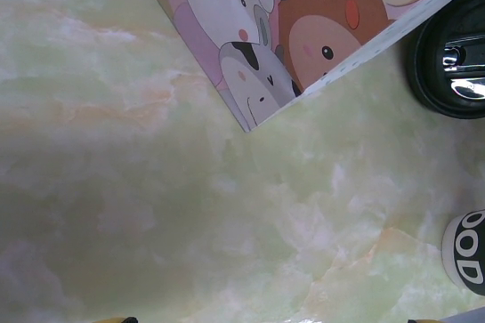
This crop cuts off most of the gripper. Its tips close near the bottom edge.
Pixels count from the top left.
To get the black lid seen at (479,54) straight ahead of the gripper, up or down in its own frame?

Up.

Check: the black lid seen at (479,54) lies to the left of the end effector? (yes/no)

no

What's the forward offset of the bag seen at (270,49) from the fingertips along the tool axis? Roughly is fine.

Approximately 0.10 m.

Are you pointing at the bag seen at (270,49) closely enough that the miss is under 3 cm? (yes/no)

no

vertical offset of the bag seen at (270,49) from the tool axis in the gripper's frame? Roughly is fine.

0.06 m up.

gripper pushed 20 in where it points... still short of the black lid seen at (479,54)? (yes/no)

no

